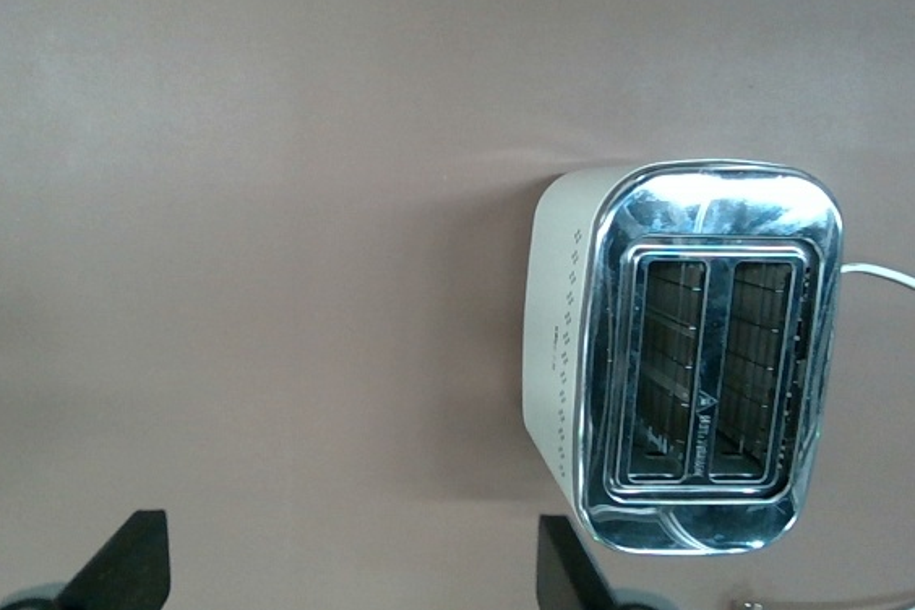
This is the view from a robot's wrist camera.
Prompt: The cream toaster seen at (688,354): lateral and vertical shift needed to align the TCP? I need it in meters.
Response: 0.188 meters to the right, 0.001 meters up

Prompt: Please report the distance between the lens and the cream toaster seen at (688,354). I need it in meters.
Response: 0.380 meters

